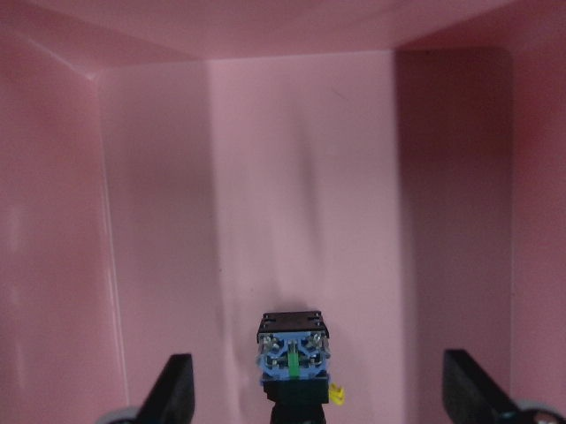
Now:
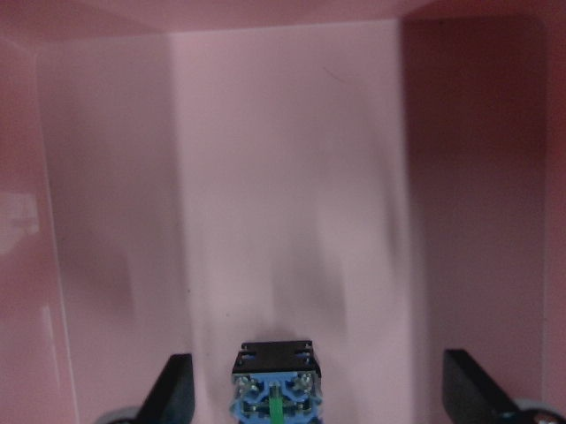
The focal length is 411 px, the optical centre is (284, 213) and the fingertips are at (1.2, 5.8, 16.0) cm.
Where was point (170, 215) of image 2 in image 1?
[205, 209]
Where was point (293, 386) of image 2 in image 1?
[307, 344]
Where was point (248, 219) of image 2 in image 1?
[269, 212]
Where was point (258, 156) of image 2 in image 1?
[277, 160]
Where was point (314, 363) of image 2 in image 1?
[323, 326]
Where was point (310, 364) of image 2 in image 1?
[321, 326]
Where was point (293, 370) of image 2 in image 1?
[307, 330]
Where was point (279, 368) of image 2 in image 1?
[296, 329]
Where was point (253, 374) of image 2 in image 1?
[275, 334]
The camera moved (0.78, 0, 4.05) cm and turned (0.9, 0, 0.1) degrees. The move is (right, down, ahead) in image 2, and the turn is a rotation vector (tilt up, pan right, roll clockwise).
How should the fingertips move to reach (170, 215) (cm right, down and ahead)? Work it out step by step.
Same point in image 1: (205, 209)
Lens distortion: small
With the camera's turn undone = (205, 209) rotated by (-0.9, 0, -0.1) degrees = (205, 216)
Disparity in x = 205 - 170 = 35 px
Pixels from centre = 205 - 284 = -79 px
Depth = (focal length * move right - pixels from centre * move ahead) / disparity = (411 * 0.78 - (-79) * 4.05) / 35 = (320.58 - (-319.95)) / 35 = 640.53 / 35 = 18.3 cm
Right of the camera = (x - centre x) * depth / focal length = (170 - 284) * 18.3 / 411 = -5.1 cm
Down from the camera = (y - centre y) * depth / focal length = (215 - 213) * 18.3 / 411 = 0.1 cm
Offset = (right, down, depth) - fingertips = (-5.1, 0.1, 18.3) - (1.2, 5.8, 16.0) = (-6.3, -5.7, 2.3) cm
Between the fingers? no
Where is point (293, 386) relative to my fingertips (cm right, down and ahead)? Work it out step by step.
Same point in image 1: (307, 344)
Lens distortion: small
With the camera's turn undone = (307, 344) rotated by (-0.9, 0, -0.1) degrees = (307, 351)
Disparity in y = 351 - 386 = -35 px
Pixels from centre = 351 - 213 = 138 px
Depth = (focal length * move down - pixels from centre * move ahead) / disparity = (411 * 0 - 138 * 4.05) / (-35) = (0 - 558.9) / (-35) = -558.9 / (-35) = 16.0 cm
Right of the camera = (x - centre x) * depth / focal length = (293 - 284) * 16.0 / 411 = 0.4 cm
Down from the camera = (y - centre y) * depth / focal length = (386 - 213) * 16.0 / 411 = 6.7 cm
Offset = (right, down, depth) - fingertips = (0.4, 6.7, 16.0) - (1.2, 5.8, 16.0) = (-0.8, 0.9, 0.0) cm
Between the fingers? yes
